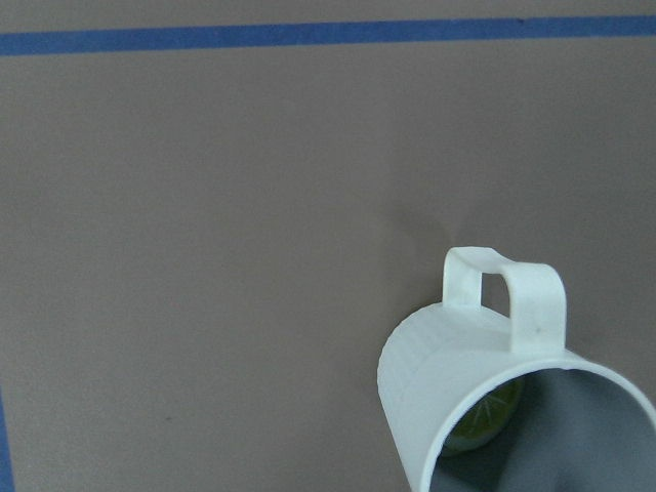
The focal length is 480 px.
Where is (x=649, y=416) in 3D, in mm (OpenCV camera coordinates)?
(110, 58, 163)

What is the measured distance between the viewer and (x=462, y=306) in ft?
0.705

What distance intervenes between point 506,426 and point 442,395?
0.212 ft

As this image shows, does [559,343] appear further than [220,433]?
No

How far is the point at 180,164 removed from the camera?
216 millimetres

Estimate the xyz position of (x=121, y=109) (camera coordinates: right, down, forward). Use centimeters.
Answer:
(-9.2, -6.2, 21.2)

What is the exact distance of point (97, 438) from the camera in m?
0.228

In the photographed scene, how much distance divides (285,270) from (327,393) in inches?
2.51

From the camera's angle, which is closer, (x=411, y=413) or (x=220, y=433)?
(x=411, y=413)

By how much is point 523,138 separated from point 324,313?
124 mm

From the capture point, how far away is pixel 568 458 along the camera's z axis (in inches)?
6.96

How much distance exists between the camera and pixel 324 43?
0.700 feet

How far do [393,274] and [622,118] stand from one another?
0.432 ft

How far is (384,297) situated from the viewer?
0.228 m

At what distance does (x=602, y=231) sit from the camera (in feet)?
0.757

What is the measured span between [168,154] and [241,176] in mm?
34

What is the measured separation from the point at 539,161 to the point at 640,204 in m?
0.055

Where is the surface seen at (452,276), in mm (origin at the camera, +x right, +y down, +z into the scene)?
(56, 12, 216)

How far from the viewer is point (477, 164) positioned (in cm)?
22.4

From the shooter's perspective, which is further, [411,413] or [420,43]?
[420,43]

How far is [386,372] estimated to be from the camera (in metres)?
0.210
